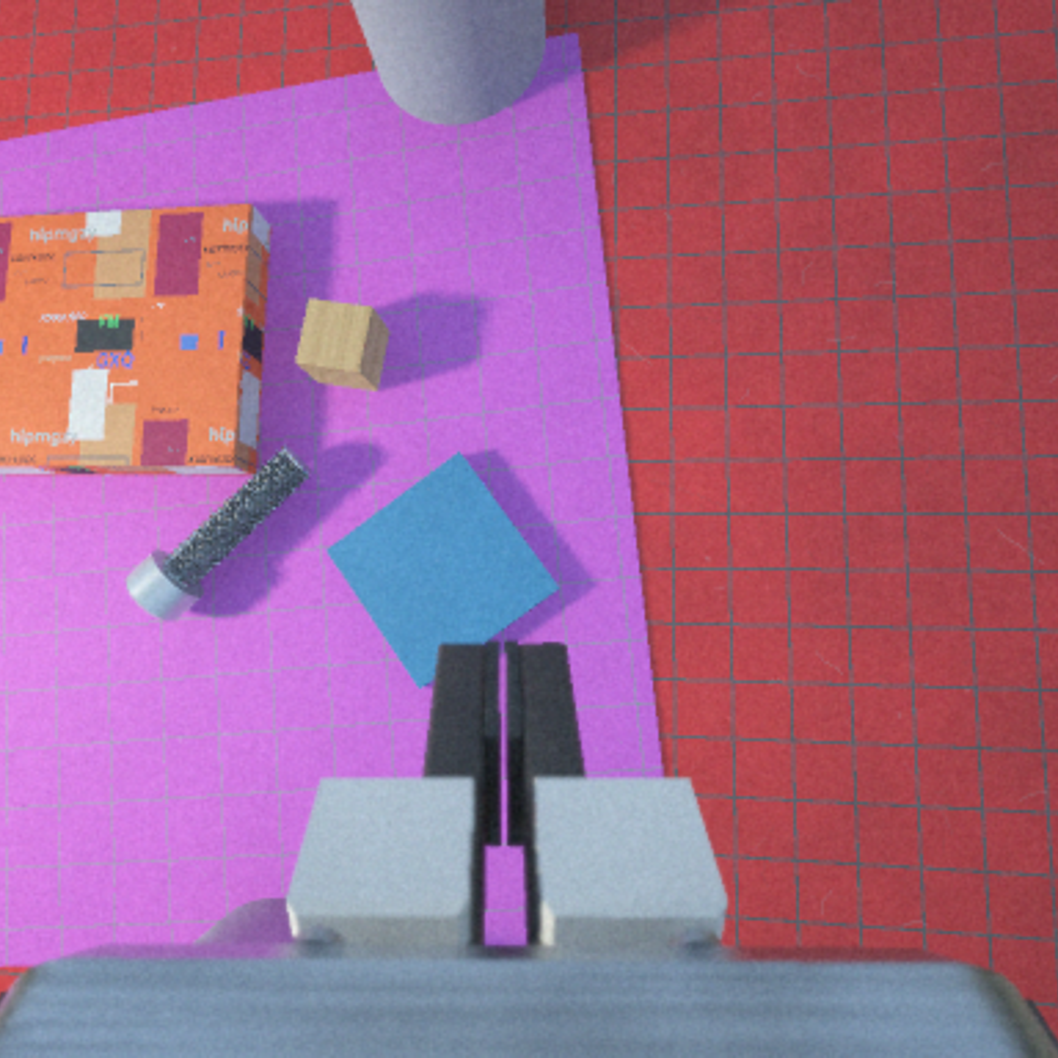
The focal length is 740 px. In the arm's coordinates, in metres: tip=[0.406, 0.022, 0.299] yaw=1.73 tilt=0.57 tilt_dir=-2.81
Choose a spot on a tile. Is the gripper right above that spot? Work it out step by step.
Tile: pixel (442, 568)
Spot straight below the gripper: (553, 643)
Error right in the image: about -0.051 m
Error up in the image: about 0.035 m
Image right, in the arm's axes = (cos(yaw), sin(yaw)) = (cos(1.73), sin(1.73)) = (-0.159, 0.987)
Image up, in the arm's axes = (-sin(yaw), cos(yaw)) = (-0.987, -0.159)
Move = error right * image right + error up * image up = -0.051 * (-0.159, 0.987) + 0.035 * (-0.987, -0.159) = (-0.026, -0.056) m
Goal = tip + move = (0.406, 0.022) + (-0.026, -0.056) = (0.380, -0.034) m
Distance to move = sqrt((-0.026)^2 + (-0.056)^2) = 0.062 m
Lined up (within 0.02 m)? 0.062 >= 0.02, so no
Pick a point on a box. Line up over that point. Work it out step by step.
Box: pixel (89, 343)
Spot straight below the gripper: (553, 643)
Error right in the image: about -0.224 m
Error up in the image: about 0.147 m
Image right, in the arm's axes = (cos(yaw), sin(yaw)) = (cos(1.73), sin(1.73)) = (-0.159, 0.987)
Image up, in the arm's axes = (-sin(yaw), cos(yaw)) = (-0.987, -0.159)
Move = error right * image right + error up * image up = -0.224 * (-0.159, 0.987) + 0.147 * (-0.987, -0.159) = (-0.109, -0.244) m
Goal = tip + move = (0.406, 0.022) + (-0.109, -0.244) = (0.297, -0.222) m
Distance to move = sqrt((-0.109)^2 + (-0.244)^2) = 0.267 m
Lined up before moving (within 0.02 m)? 0.267 >= 0.02, so no
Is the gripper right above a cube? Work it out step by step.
Cube: pixel (343, 345)
Spot straight below the gripper: (553, 643)
Error right in the image: about -0.094 m
Error up in the image: about 0.137 m
Image right, in the arm's axes = (cos(yaw), sin(yaw)) = (cos(1.73), sin(1.73)) = (-0.159, 0.987)
Image up, in the arm's axes = (-sin(yaw), cos(yaw)) = (-0.987, -0.159)
Move = error right * image right + error up * image up = -0.094 * (-0.159, 0.987) + 0.137 * (-0.987, -0.159) = (-0.120, -0.115) m
Goal = tip + move = (0.406, 0.022) + (-0.120, -0.115) = (0.286, -0.093) m
Distance to move = sqrt((-0.120)^2 + (-0.115)^2) = 0.166 m
Lined up (within 0.02 m)? 0.166 >= 0.02, so no
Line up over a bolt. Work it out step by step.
Bolt: pixel (219, 535)
Spot straight below the gripper: (553, 643)
Error right in the image: about -0.155 m
Error up in the image: about 0.051 m
Image right, in the arm's axes = (cos(yaw), sin(yaw)) = (cos(1.73), sin(1.73)) = (-0.159, 0.987)
Image up, in the arm's axes = (-sin(yaw), cos(yaw)) = (-0.987, -0.159)
Move = error right * image right + error up * image up = -0.155 * (-0.159, 0.987) + 0.051 * (-0.987, -0.159) = (-0.026, -0.161) m
Goal = tip + move = (0.406, 0.022) + (-0.026, -0.161) = (0.380, -0.139) m
Distance to move = sqrt((-0.026)^2 + (-0.161)^2) = 0.163 m
Lined up before moving (within 0.02 m)? 0.163 >= 0.02, so no
